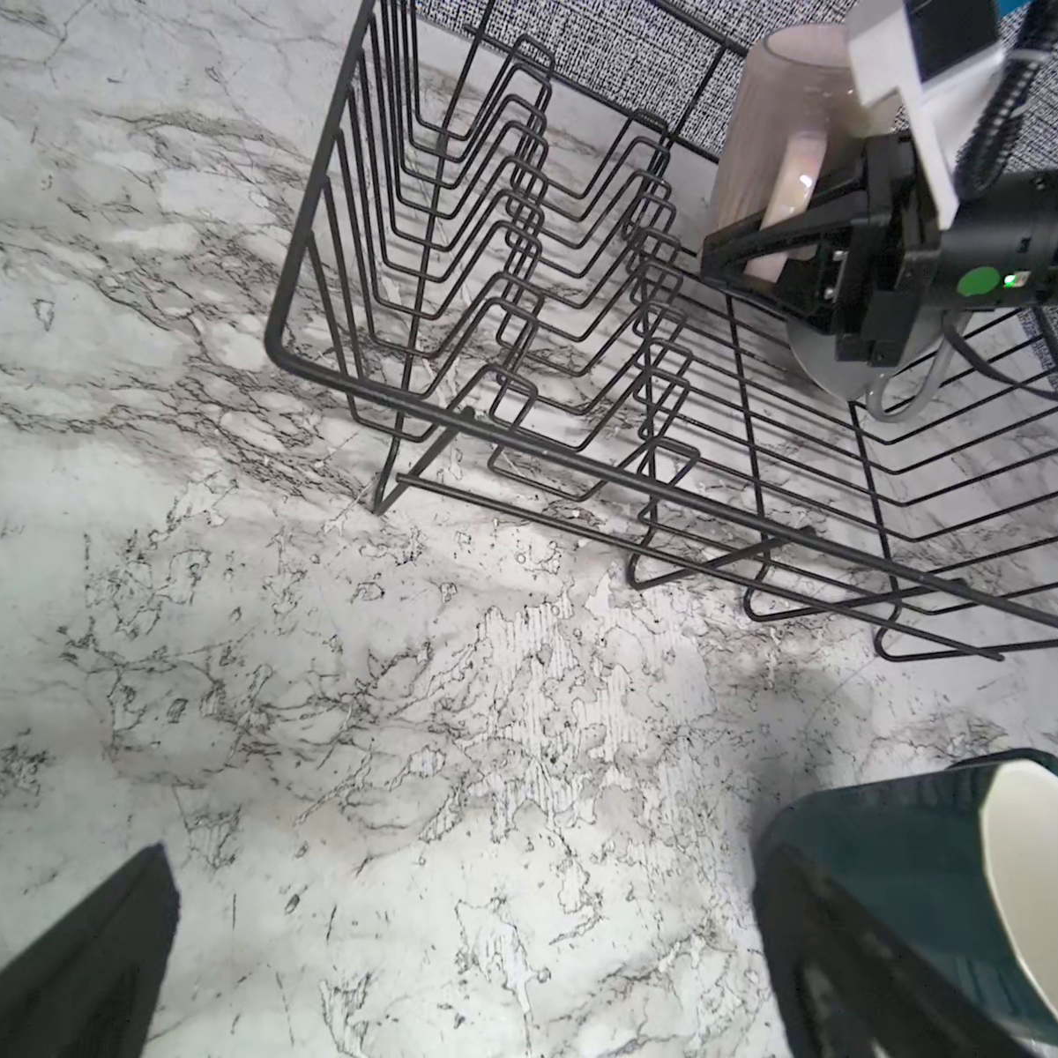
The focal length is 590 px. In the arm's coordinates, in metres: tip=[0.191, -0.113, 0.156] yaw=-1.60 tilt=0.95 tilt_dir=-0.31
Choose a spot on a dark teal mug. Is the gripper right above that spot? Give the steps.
Dark teal mug: at (918, 871)
Where the gripper would land: (308, 856)
Offset right in the picture: about 0.206 m
Offset up in the picture: about -0.006 m
Picture right, in the arm's axes = (cos(yaw), sin(yaw)) = (cos(-1.60), sin(-1.60)) = (-0.029, -1.000)
Picture up, in the arm's axes = (-sin(yaw), cos(yaw)) = (1.000, -0.029)
Move = offset right * picture right + offset up * picture up = 0.206 * (-0.029, -1.000) + (-0.006) * (1.000, -0.029) = (-0.012, -0.206) m
New position = tip + move = (0.191, -0.113) + (-0.012, -0.206) = (0.179, -0.319) m
Length of the move = sqrt((-0.012)^2 + (-0.206)^2) = 0.206 m
Lined up (within 0.02 m)? 0.206 >= 0.02, so no
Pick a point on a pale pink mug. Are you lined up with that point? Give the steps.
Pale pink mug: at (772, 120)
Where the gripper would land: (308, 856)
Offset right in the picture: about 0.197 m
Offset up in the picture: about 0.338 m
Picture right, in the arm's axes = (cos(yaw), sin(yaw)) = (cos(-1.60), sin(-1.60)) = (-0.029, -1.000)
Picture up, in the arm's axes = (-sin(yaw), cos(yaw)) = (1.000, -0.029)
Move = offset right * picture right + offset up * picture up = 0.197 * (-0.029, -1.000) + 0.338 * (1.000, -0.029) = (0.332, -0.207) m
New position = tip + move = (0.191, -0.113) + (0.332, -0.207) = (0.523, -0.320) m
Length of the move = sqrt(0.332^2 + (-0.207)^2) = 0.391 m
Lined up (within 0.02 m)? 0.391 >= 0.02, so no
